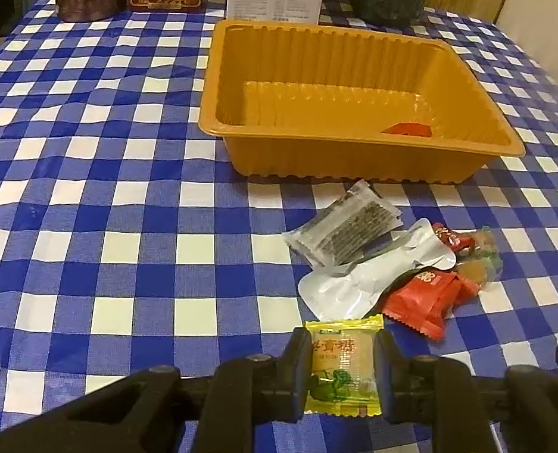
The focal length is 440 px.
Going straight from the orange plastic tray at <357, 155> to the silver pouch at <375, 277> covers 11 centimetres.
Going straight from the red pack at <432, 300> to the spot at <89, 342> covers 22 centimetres.
Going straight from the dark seaweed pack at <342, 232> to the yellow candy packet at <343, 372> covers 19 centimetres.
Going straight from the spot at <156, 18> to the spot at <482, 259> covers 53 centimetres.
Going straight from the spot at <315, 245> to the spot at <475, 403> covers 24 centimetres.
